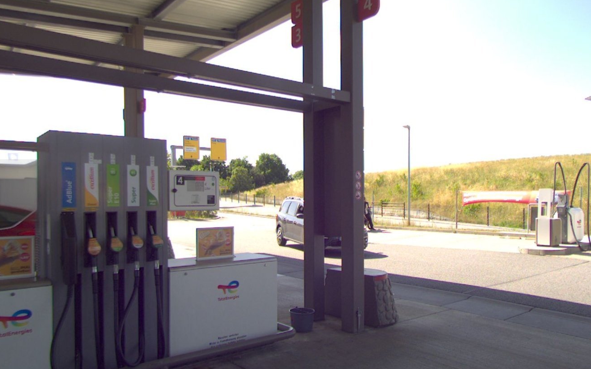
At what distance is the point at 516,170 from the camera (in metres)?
47.6

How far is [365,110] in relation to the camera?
5328mm

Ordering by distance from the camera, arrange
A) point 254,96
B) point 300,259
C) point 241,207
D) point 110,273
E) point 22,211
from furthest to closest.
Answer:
point 241,207, point 300,259, point 110,273, point 254,96, point 22,211

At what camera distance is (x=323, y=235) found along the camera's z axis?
5.75m

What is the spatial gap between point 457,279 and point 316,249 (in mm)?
4226

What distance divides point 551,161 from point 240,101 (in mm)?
53956

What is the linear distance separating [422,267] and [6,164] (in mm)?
8719

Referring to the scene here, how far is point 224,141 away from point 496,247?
51190 millimetres

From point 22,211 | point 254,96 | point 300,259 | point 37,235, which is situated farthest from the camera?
point 300,259

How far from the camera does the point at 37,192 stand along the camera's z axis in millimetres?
3316

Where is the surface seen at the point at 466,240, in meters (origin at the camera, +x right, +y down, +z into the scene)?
(6.34, 1.99, 16.54)

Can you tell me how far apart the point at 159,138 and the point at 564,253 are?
12249mm

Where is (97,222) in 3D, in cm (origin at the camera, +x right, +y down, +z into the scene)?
(-158, 29, 356)

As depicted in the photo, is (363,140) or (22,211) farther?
(363,140)

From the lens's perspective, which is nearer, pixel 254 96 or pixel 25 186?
pixel 25 186

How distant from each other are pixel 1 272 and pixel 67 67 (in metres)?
1.73

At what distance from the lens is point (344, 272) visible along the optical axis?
372 inches

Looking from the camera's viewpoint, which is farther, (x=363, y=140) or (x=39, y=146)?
(x=39, y=146)

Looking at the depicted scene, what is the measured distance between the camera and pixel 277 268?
10.2 metres

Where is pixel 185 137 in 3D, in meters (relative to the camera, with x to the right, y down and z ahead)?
(-14.38, -5.96, 58.79)

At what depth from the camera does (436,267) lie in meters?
10.2

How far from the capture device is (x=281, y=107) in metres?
5.52

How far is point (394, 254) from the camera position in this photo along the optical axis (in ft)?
41.6
